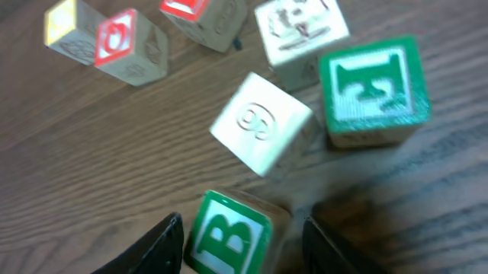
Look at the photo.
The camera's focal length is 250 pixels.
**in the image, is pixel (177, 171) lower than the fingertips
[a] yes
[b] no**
b

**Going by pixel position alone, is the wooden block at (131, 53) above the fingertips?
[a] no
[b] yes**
b

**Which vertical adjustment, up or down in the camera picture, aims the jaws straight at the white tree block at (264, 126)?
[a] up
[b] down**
a

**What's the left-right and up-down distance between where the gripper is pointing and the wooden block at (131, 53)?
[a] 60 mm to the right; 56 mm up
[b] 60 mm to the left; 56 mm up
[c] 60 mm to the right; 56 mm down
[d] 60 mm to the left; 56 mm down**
b

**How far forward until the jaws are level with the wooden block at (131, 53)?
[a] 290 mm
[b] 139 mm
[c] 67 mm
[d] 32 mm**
c

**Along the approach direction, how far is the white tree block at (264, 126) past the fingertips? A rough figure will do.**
14 mm.

